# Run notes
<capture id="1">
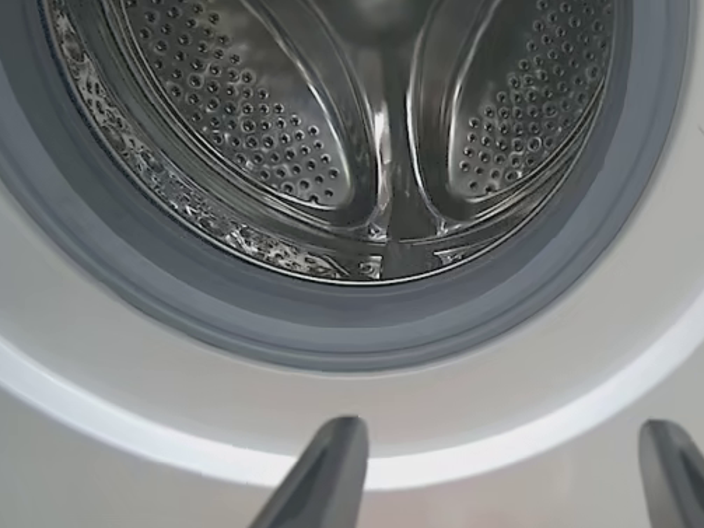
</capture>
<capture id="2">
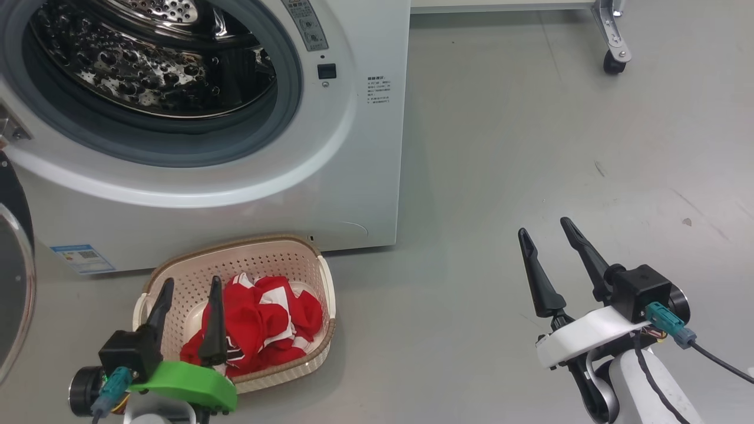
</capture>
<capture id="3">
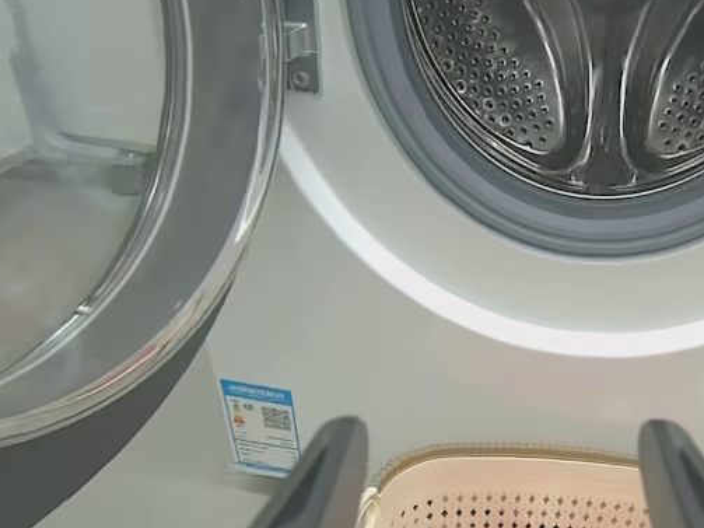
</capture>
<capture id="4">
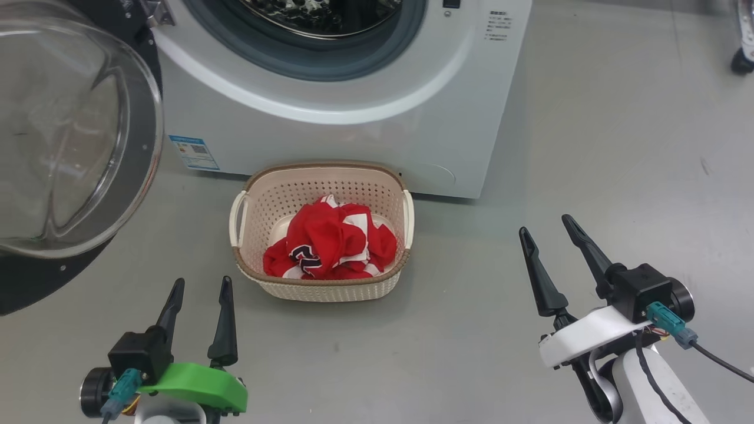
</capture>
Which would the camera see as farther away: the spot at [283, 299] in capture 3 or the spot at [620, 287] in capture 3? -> The spot at [283, 299] in capture 3
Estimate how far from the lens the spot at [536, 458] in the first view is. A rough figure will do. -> 16 in
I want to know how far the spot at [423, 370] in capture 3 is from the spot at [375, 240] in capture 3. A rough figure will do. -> 5 in
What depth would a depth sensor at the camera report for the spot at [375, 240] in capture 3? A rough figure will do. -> 21 in
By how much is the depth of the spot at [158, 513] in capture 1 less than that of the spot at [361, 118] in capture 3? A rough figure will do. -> 3 in
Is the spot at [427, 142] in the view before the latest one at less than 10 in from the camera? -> No
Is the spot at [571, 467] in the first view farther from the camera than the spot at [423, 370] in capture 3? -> No
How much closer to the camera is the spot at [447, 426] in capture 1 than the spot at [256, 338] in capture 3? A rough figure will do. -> 8 in
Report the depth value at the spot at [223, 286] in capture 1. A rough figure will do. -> 16 in
